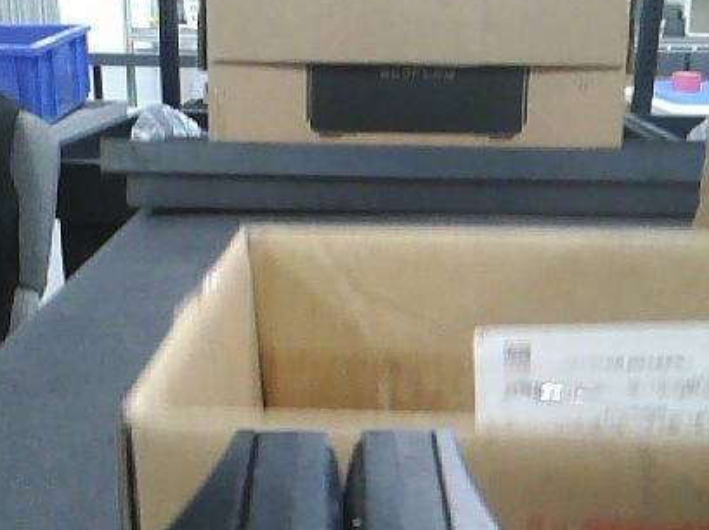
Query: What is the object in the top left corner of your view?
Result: It is a blue plastic bin.
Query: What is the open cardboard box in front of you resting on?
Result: A dark grey surface.
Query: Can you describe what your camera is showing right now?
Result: My gripper is in front of an open cardboard box on a dark grey surface, with another cardboard box on a ledge behind it and a blue bin off to the left.
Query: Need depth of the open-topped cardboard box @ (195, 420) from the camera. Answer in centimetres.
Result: 22.8 cm
